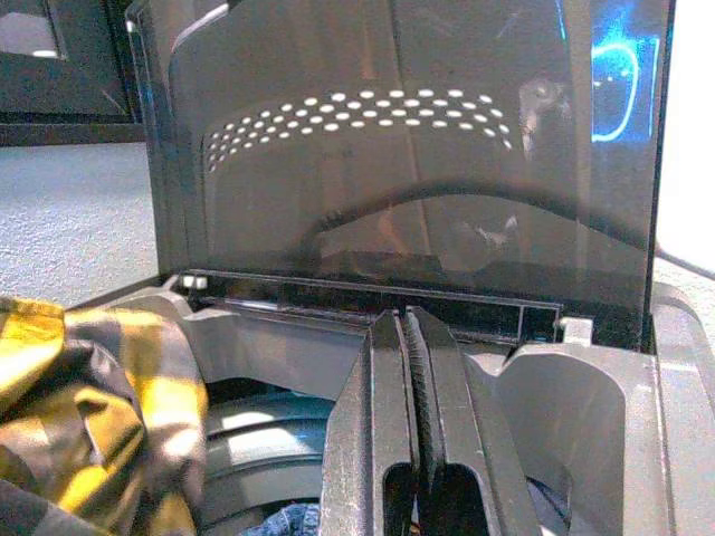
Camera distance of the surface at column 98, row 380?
28.7 cm
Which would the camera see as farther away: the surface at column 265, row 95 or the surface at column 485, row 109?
the surface at column 265, row 95
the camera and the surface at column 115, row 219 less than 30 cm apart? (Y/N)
N
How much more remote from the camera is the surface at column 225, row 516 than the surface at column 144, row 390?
9.3 cm
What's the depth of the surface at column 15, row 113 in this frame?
50.8 cm
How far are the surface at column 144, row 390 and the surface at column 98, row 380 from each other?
4.4 cm
